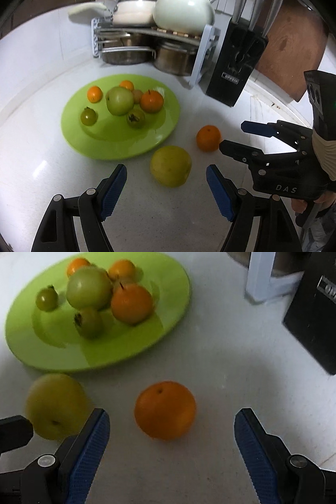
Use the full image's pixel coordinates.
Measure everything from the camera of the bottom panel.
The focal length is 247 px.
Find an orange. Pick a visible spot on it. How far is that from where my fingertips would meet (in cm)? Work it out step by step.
Where the fingertips would meet: pixel (174, 413), depth ≈ 12.9 cm
Orange: pixel (165, 410), depth ≈ 15.3 cm
Forward = object depth − fingertip depth = 15.3 − 12.9 = 2.4 cm
Right of the fingertips ≈ -0.6 cm
Down from the fingertips ≈ 0.4 cm
Total distance = √(forward² + right² + down²) = √(2.4² + (-0.6)² + 0.4²) = 2.5 cm
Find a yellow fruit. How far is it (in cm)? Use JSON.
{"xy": [57, 405], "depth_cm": 14.7}
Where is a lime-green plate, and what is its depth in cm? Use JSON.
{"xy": [165, 315], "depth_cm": 23.6}
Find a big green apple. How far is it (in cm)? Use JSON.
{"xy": [89, 289], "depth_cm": 23.5}
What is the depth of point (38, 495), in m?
0.06
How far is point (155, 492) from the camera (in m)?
0.15
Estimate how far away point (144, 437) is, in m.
0.17
